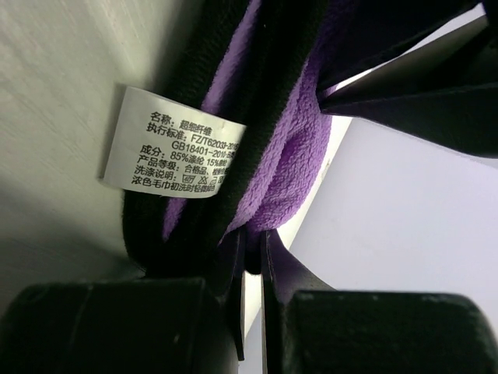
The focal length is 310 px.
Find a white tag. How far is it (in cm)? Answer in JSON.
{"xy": [173, 149], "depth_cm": 6.9}
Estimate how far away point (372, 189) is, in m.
0.801
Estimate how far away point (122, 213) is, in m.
0.078
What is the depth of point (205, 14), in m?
0.066
